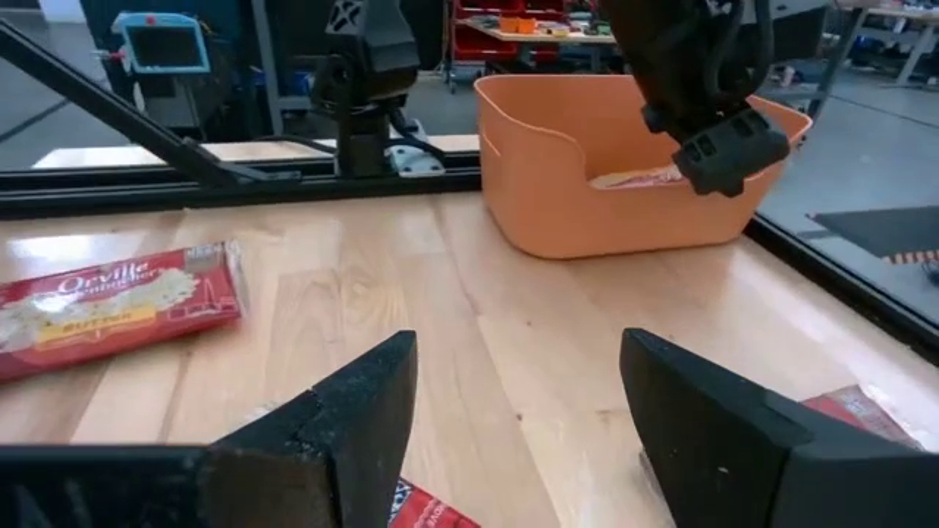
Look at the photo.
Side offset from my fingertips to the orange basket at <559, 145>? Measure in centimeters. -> right: 5.1
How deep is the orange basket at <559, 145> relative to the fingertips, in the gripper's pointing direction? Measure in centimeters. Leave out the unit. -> 24.8
